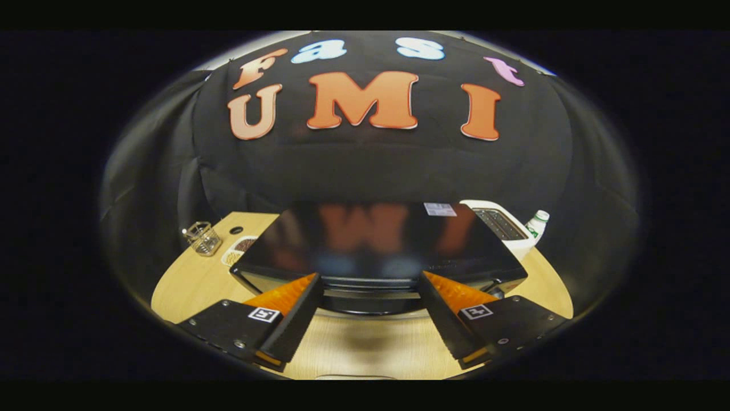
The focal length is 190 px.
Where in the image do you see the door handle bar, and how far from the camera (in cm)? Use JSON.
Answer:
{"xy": [370, 294], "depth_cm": 16.8}

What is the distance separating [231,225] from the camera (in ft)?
2.01

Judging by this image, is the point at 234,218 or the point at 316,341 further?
the point at 234,218

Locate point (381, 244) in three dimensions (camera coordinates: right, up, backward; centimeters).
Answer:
(1.5, -4.4, -22.9)

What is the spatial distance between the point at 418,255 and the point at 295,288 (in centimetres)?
14.3

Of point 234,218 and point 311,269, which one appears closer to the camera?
point 311,269

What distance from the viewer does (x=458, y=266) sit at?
18.6 cm

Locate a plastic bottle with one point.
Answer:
(536, 224)

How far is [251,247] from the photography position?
0.689 ft

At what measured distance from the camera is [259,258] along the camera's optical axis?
0.19 m

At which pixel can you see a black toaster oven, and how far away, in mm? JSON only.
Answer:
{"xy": [376, 240], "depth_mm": 237}

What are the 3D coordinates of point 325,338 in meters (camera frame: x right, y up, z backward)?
(-0.077, -0.249, -0.247)

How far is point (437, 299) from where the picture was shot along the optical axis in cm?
10.0

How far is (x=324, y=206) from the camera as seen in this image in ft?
1.08

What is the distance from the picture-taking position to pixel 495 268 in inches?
6.86

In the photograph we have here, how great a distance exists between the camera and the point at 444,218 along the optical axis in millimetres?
294

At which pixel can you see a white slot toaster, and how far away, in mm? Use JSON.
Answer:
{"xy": [502, 225], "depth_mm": 375}

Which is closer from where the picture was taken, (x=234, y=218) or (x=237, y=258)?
(x=237, y=258)

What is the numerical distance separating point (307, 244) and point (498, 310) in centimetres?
21.6

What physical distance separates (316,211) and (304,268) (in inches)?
5.85

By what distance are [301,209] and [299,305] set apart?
0.813 feet

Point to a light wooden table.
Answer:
[188, 285]
